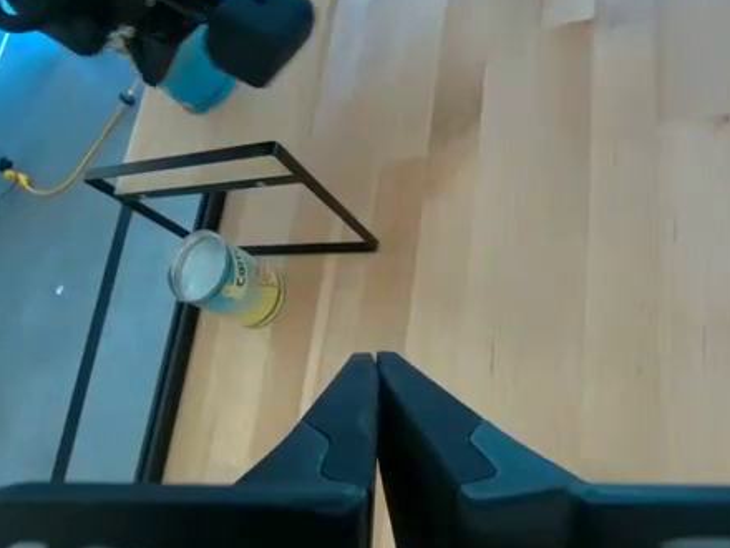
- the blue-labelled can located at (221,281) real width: 6.2 centimetres
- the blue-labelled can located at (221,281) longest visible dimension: 11.1 centimetres
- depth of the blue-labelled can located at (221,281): 46.7 centimetres
